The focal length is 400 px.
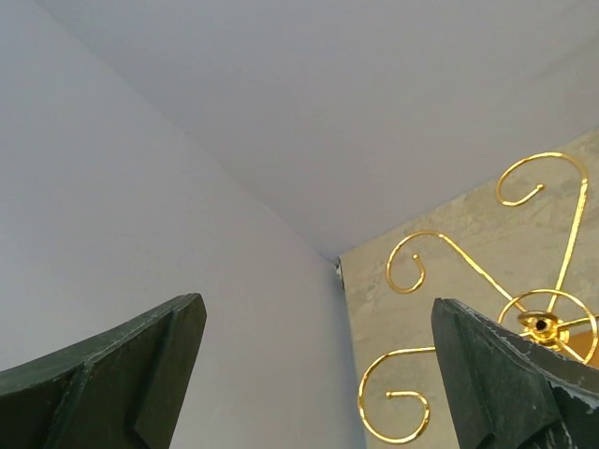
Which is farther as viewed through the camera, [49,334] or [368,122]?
[368,122]

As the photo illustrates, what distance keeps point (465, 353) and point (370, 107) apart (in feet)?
1.72

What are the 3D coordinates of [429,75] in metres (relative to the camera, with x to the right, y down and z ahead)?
(0.183, -0.210, 0.551)

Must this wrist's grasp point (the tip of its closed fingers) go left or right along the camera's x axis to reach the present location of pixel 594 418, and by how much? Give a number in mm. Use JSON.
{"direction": "right", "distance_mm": 36}

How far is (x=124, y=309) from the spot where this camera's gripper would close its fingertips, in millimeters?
305

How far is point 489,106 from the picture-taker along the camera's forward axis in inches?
22.96

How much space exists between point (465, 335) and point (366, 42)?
49.4 cm

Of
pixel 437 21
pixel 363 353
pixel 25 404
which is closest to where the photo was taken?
pixel 25 404

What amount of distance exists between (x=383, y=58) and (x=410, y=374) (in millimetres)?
451

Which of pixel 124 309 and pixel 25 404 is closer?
pixel 25 404

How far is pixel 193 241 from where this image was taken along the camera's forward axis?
1.698 feet

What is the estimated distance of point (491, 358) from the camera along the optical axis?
3.51 inches

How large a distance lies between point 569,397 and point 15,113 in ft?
1.56

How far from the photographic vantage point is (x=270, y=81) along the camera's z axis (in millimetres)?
557

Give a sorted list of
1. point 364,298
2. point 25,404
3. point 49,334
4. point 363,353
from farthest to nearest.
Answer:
1. point 364,298
2. point 363,353
3. point 49,334
4. point 25,404

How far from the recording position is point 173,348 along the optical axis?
0.400ft

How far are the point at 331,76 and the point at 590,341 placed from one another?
1.540 ft

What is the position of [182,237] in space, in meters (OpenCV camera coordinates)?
(-0.141, 0.016, 0.504)

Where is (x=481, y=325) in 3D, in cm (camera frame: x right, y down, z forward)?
(4.9, 2.7, 10.3)

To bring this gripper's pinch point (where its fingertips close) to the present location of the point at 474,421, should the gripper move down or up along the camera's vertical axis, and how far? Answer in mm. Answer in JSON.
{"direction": "down", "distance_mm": 25}

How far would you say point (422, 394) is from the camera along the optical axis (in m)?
0.55

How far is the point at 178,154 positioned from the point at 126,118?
7.9 centimetres

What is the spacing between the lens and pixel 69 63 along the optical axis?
485 millimetres

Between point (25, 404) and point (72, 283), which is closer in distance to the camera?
point (25, 404)

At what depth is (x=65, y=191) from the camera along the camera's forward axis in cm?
40.4

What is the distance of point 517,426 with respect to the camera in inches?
2.99

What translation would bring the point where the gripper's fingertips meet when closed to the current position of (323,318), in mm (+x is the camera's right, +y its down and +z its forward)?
(36, 136, 541)
